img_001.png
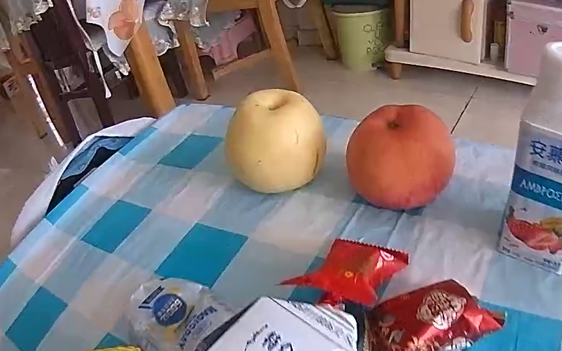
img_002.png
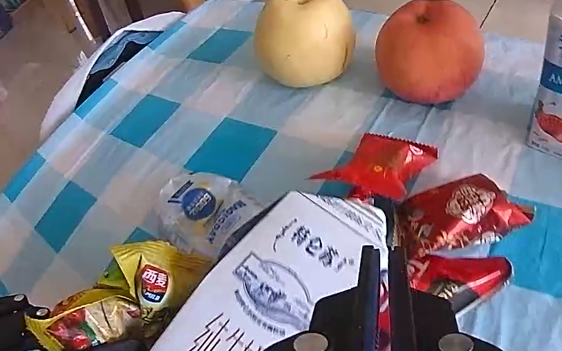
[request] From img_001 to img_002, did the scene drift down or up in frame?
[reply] up
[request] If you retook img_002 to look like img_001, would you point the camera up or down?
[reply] up
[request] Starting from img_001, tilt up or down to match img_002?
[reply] down
